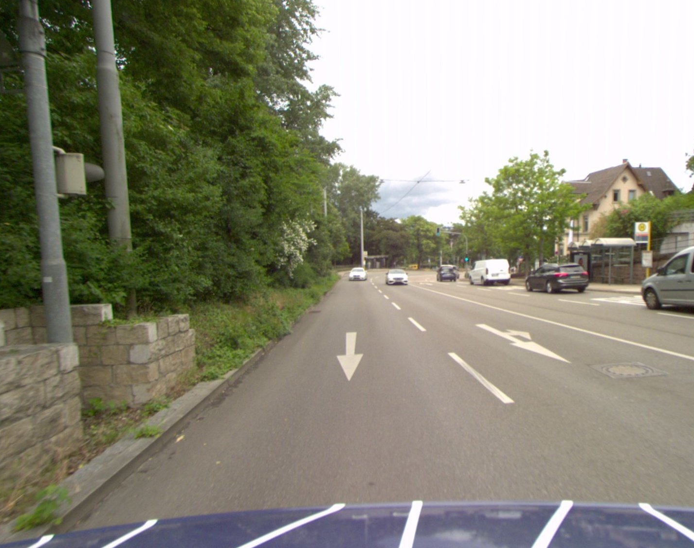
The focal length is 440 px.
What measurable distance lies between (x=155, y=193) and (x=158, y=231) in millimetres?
970

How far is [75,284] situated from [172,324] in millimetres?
1321

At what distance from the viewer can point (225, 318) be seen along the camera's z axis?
33.5 ft

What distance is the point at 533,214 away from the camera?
30.2 meters

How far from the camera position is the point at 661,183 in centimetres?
5053

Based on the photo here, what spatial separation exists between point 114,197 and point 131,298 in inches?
58.4

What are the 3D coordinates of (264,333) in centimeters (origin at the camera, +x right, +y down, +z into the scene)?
(-173, 134, 1036)

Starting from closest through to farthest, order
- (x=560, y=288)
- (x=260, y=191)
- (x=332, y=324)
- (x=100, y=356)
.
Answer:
(x=100, y=356) < (x=260, y=191) < (x=332, y=324) < (x=560, y=288)

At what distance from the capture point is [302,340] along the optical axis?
11319mm

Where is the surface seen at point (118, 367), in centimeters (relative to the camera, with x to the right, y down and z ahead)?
(-252, 107, 554)

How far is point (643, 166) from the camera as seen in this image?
169 ft

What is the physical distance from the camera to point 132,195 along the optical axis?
811cm

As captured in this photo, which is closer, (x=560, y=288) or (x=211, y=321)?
(x=211, y=321)

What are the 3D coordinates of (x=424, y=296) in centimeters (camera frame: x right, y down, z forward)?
(456, 128, 2457)

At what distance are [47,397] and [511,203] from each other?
1319 inches

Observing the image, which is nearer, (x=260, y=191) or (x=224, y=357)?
(x=224, y=357)

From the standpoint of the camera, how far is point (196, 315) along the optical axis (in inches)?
381

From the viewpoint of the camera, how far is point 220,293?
35.1 feet

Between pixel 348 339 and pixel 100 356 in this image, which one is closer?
pixel 100 356

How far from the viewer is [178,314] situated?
831 centimetres

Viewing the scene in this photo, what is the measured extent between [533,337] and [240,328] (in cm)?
645

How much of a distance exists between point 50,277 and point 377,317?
37.4 ft

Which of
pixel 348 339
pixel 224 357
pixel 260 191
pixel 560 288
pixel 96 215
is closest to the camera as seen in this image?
pixel 96 215
